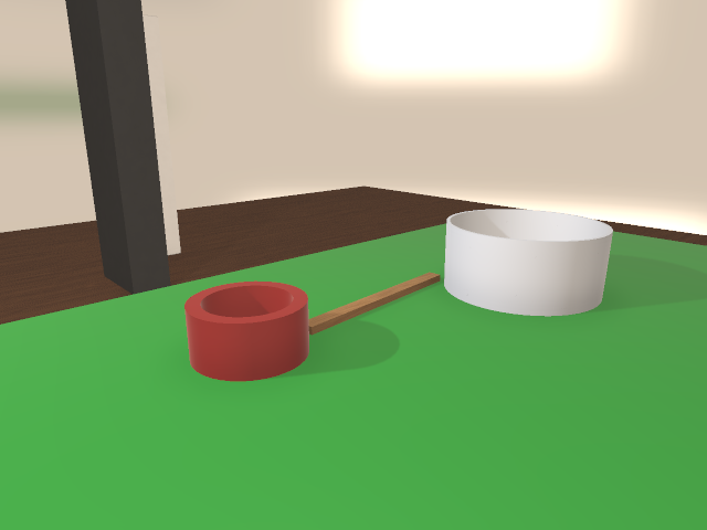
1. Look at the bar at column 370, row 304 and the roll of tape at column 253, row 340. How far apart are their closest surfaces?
Roughly 10 millimetres
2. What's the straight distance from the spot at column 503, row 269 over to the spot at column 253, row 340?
Roughly 269 millimetres
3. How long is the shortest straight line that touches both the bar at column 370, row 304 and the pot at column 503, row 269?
Roughly 6 millimetres
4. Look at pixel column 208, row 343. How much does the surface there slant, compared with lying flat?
Roughly 90°
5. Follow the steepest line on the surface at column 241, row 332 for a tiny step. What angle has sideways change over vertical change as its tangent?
Roughly 0°
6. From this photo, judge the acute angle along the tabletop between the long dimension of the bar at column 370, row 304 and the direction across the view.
Roughly 48°
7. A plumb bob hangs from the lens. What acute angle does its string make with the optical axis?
Roughly 74°
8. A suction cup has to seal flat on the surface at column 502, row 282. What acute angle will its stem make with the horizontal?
Roughly 1°
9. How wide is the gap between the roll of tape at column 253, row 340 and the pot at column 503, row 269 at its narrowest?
Roughly 193 millimetres
